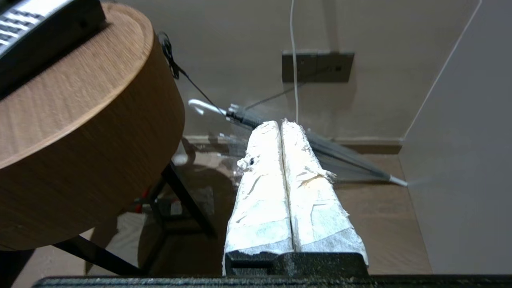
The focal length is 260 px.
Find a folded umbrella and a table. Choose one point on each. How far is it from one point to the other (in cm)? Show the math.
Folded umbrella: pixel (340, 156), depth ≈ 79.0 cm
Table: pixel (80, 132), depth ≈ 27.3 cm
Offset across the image ≈ 44.6 cm
Depth offset = 79.0 - 27.3 = 51.7 cm
Distance = √(offset across the image² + depth offset²) = √(44.6² + 51.7²) = 68.3 cm
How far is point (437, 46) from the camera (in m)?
0.582
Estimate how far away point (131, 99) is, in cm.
31.7
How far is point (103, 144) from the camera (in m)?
0.302
